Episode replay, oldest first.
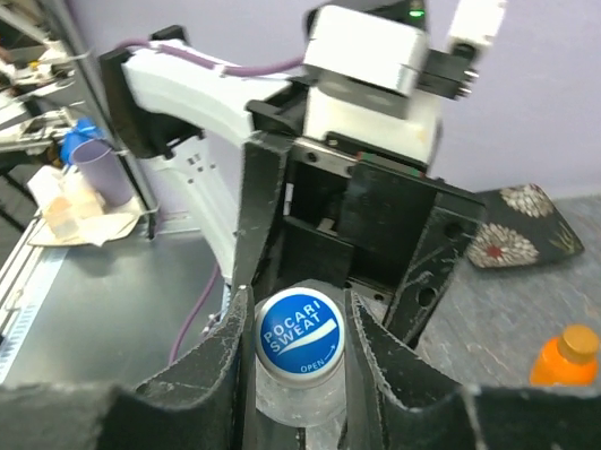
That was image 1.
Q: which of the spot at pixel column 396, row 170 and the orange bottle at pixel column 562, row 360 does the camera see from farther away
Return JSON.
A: {"value": "orange bottle at pixel column 562, row 360"}
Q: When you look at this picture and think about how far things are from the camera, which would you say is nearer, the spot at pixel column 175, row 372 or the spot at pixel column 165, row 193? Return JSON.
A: {"value": "spot at pixel column 175, row 372"}
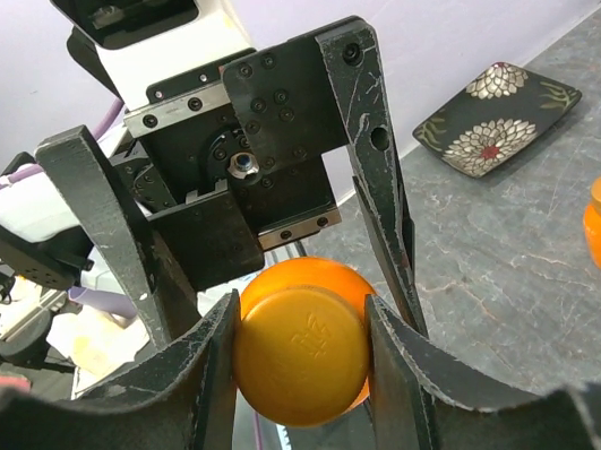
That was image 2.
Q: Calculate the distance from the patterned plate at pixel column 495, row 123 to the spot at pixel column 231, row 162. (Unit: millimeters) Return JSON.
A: {"value_mm": 596}
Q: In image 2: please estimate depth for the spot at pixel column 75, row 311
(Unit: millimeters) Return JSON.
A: {"value_mm": 1261}
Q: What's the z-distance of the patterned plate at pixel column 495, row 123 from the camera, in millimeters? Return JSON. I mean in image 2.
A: {"value_mm": 685}
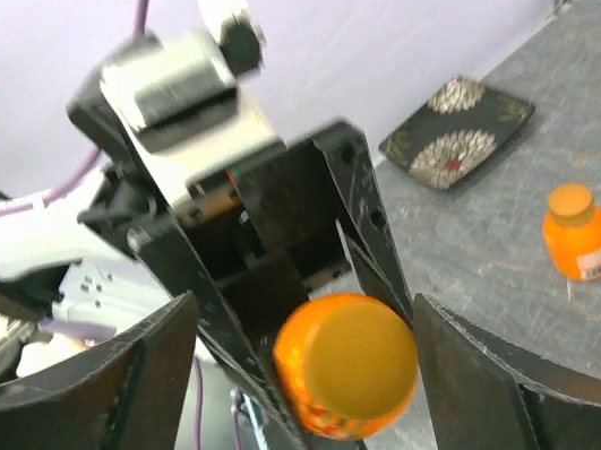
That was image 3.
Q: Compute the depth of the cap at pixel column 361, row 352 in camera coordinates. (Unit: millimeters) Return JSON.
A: {"value_mm": 155}
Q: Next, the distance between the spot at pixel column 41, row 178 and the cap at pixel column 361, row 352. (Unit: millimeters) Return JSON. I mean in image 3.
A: {"value_mm": 677}
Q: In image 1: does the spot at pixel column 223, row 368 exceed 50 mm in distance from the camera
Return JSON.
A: {"value": true}
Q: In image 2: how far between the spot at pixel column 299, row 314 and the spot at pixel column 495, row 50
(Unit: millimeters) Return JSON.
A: {"value_mm": 821}
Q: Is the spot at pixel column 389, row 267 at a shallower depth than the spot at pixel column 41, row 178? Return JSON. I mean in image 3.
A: {"value": true}
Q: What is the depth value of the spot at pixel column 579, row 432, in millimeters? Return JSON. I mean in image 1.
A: {"value_mm": 31}
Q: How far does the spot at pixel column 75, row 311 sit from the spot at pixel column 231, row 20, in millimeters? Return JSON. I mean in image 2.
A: {"value_mm": 1288}
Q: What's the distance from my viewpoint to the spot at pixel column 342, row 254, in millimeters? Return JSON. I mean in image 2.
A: {"value_mm": 722}
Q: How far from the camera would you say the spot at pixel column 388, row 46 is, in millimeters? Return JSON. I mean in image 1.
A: {"value_mm": 155}
